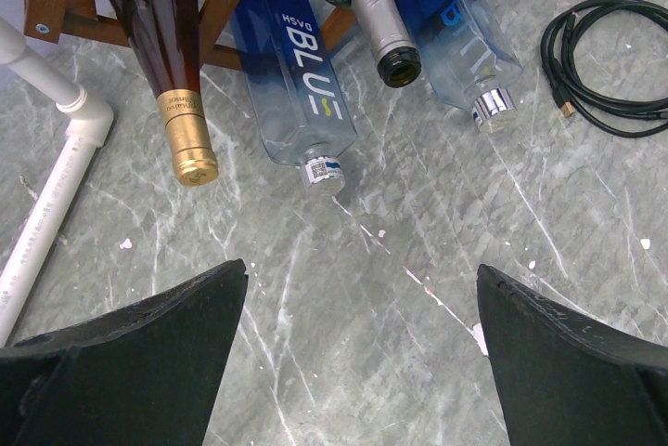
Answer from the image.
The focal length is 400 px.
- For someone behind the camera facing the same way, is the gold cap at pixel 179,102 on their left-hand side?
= yes
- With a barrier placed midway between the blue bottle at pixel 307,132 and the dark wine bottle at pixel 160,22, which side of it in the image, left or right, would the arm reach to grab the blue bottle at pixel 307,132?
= right
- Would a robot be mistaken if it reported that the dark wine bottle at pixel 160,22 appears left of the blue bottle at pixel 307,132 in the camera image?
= no
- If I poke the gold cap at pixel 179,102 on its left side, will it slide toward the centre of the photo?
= yes
